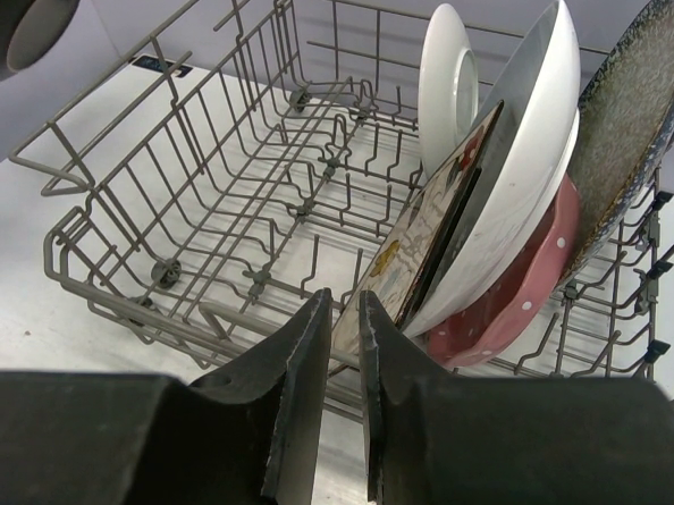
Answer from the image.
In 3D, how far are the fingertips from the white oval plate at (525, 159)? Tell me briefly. The white oval plate at (525, 159) is 10.4 cm away.
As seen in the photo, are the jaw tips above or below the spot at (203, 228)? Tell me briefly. In the photo, the jaw tips are below the spot at (203, 228).
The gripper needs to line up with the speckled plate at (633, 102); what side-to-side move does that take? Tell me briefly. Probably 21.4 cm right.
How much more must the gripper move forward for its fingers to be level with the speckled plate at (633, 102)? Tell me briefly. 22.4 cm in the pointing direction.
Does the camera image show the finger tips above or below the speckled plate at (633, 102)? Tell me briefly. The finger tips appear below the speckled plate at (633, 102) in the camera image.
